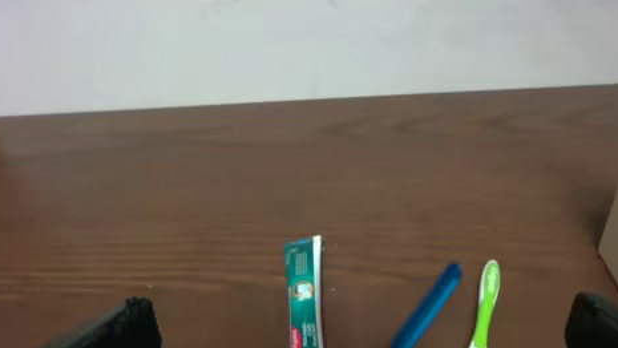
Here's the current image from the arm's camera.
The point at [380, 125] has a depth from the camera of 53.3 centimetres.
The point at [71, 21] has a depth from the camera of 58.5 centimetres.
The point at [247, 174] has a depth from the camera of 46.9 centimetres.
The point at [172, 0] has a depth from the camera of 55.6 centimetres.
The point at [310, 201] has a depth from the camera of 41.7 centimetres.
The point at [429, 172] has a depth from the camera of 43.6 centimetres.
